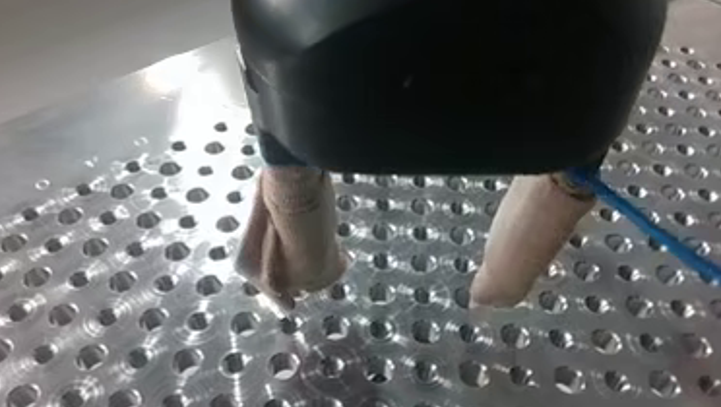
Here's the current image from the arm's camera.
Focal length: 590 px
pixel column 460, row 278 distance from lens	199 mm
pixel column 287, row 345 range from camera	180 mm
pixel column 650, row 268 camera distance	203 mm
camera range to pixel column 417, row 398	167 mm
